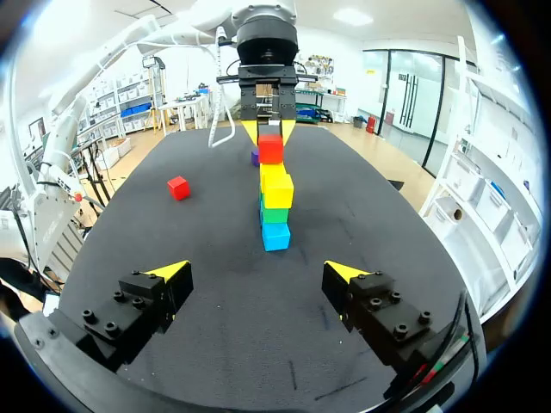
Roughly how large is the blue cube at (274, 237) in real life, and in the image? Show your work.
Actual size ≈ 3.3 cm
Edge pixels: (263, 237), (289, 237)
Apparent size = 289 - 263 = 26 px
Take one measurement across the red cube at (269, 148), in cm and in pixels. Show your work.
Actual size ≈ 3.0 cm
Edge pixels: (259, 149), (283, 148)
Apparent size = √((283 - 259)² + (149 - 148)²) = 24 px
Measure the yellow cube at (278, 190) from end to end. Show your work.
Actual size ≈ 3.7 cm
Edge pixels: (278, 175), (278, 208)
Apparent size = 208 - 175 = 33 px
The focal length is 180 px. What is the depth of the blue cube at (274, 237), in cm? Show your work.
Depth = focal length · actual size / apparent size = 180 · 3.3 / 26 = 22.8 cm
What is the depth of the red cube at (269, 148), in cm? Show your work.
Depth = focal length · actual size / apparent size = 180 · 3.0 / 24 = 22.5 cm
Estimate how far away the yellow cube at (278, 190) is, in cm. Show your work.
Depth = focal length · actual size / apparent size = 180 · 3.7 / 33 = 20.2 cm
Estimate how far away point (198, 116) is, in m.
2.514
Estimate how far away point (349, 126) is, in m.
4.088
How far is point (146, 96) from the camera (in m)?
3.198
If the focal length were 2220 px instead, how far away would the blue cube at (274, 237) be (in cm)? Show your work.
Depth = focal length · actual size / apparent size = 2220 · 3.3 / 26 = 281.8 cm
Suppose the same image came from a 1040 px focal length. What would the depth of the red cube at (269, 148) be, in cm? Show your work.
Depth = focal length · actual size / apparent size = 1040 · 3.0 / 24 = 130.0 cm
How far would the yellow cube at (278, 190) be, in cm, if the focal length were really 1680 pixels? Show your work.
Depth = focal length · actual size / apparent size = 1680 · 3.7 / 33 = 188.4 cm
